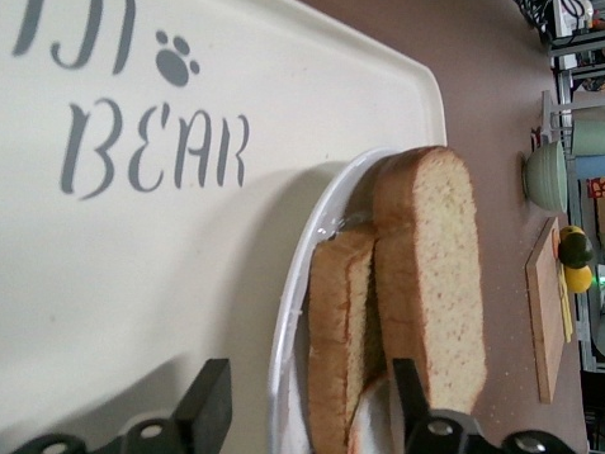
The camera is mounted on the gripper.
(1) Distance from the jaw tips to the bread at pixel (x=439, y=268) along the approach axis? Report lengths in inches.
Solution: 2.4 in ahead.
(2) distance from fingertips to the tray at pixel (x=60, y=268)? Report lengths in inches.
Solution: 3.3 in.
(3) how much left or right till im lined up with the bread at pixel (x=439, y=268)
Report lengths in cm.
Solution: It comes to 5.5 cm right.
